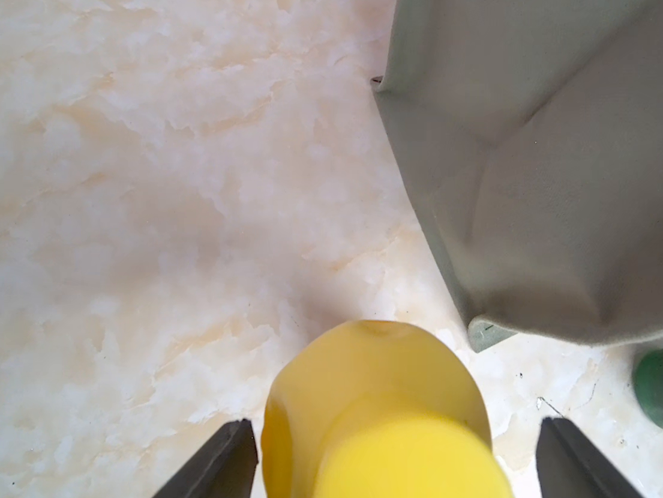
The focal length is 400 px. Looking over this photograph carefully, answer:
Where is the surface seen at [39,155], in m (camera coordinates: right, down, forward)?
(-0.200, -0.063, 0.313)

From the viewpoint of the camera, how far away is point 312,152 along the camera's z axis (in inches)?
12.29

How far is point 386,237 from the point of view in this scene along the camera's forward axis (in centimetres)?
29.9

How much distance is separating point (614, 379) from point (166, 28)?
16.88 inches

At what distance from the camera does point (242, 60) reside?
32.7cm

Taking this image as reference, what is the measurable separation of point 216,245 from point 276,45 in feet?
0.525

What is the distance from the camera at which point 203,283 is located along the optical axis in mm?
295

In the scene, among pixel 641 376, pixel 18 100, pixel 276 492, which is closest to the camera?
pixel 276 492

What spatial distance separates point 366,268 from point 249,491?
0.200 meters

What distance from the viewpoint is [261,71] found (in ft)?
1.066

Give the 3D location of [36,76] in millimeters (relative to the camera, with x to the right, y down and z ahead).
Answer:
(-212, -120, 325)

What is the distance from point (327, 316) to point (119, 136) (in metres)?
0.195

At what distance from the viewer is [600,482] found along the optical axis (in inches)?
2.67

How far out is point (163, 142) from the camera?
0.314m

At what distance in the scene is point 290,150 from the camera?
0.313 meters

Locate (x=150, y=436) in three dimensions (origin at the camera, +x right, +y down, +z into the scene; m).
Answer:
(-0.108, 0.107, 0.278)

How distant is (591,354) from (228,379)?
0.259 m

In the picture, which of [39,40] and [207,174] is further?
[39,40]

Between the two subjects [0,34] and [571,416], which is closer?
[571,416]

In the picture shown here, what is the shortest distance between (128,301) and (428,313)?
203 mm

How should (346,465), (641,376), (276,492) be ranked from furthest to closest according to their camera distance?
1. (641,376)
2. (276,492)
3. (346,465)

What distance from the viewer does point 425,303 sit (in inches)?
11.39

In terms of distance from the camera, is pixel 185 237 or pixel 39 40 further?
pixel 39 40
